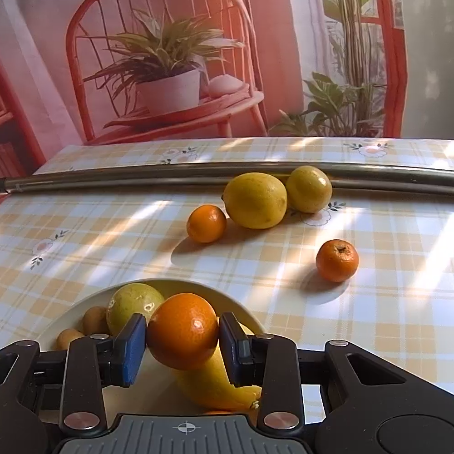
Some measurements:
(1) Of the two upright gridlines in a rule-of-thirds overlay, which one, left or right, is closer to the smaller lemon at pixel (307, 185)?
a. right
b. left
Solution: a.
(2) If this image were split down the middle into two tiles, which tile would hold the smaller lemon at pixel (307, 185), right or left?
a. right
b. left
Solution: a.
